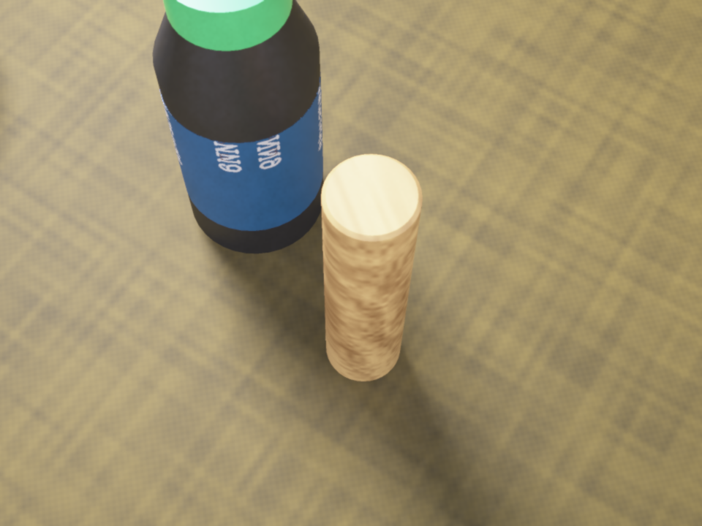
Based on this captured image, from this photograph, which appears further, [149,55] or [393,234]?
[149,55]

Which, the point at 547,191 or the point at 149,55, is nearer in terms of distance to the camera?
the point at 547,191

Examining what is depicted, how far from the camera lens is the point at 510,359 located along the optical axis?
289 mm

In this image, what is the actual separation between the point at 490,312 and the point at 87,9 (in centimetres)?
17.7

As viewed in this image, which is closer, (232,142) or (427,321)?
(232,142)

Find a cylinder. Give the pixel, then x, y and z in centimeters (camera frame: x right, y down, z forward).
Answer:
[368,261], at (0.4, 0.0, 21.6)

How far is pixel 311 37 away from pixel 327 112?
0.082 m

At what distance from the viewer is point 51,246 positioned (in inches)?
11.96

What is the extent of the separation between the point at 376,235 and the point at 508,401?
0.097m

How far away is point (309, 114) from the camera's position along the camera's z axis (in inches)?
10.07

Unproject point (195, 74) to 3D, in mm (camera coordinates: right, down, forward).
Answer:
(-37, -45, 233)

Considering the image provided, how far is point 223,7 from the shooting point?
21.5cm

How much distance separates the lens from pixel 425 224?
30.9 centimetres

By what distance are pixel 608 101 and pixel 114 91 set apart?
6.53 inches

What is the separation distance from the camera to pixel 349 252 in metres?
0.214

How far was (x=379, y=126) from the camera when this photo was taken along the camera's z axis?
12.80 inches

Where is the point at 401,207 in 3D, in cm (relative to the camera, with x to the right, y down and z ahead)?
(1.1, -1.2, 21.0)

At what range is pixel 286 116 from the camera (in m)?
0.246
